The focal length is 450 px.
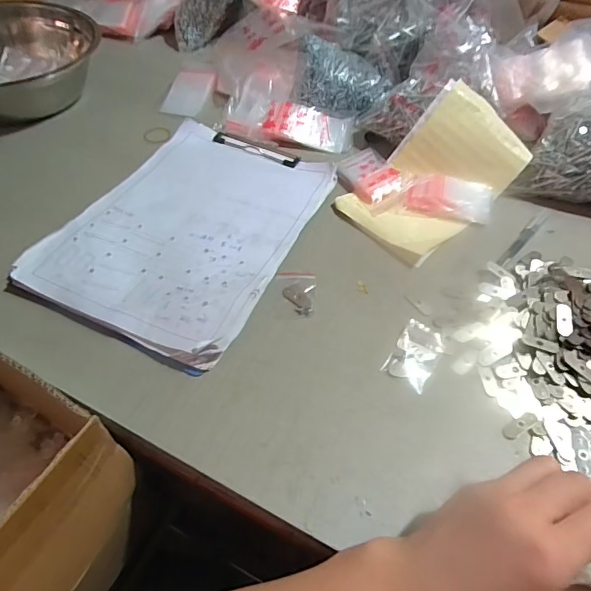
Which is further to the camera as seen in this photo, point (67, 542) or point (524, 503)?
point (67, 542)

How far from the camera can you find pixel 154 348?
380 millimetres

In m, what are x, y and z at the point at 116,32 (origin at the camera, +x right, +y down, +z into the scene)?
(-0.281, -0.412, 0.704)

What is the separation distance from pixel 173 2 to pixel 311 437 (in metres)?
0.718

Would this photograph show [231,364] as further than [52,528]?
Yes

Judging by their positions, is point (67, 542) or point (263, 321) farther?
point (263, 321)

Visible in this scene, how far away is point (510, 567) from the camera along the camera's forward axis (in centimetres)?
23.3

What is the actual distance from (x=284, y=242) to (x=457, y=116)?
25.2 cm

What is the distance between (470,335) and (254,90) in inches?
16.72

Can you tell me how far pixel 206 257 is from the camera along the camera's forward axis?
0.439 m

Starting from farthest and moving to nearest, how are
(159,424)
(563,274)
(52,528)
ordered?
1. (563,274)
2. (159,424)
3. (52,528)

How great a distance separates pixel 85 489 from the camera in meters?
0.314

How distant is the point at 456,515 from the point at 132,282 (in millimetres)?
321

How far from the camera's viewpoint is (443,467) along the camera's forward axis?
343 mm

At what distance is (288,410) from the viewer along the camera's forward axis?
36.3cm

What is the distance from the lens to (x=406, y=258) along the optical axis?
0.468 meters

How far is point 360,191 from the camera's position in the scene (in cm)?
51.1

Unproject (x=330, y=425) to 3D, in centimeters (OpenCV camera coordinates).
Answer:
(2.8, 10.4, 35.8)

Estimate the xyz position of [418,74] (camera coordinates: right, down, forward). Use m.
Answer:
(0.152, -0.273, 0.555)

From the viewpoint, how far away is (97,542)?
346mm

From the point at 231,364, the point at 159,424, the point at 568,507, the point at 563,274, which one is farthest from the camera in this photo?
the point at 563,274

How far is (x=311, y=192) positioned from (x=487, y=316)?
0.744ft

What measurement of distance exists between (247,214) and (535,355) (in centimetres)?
30.9
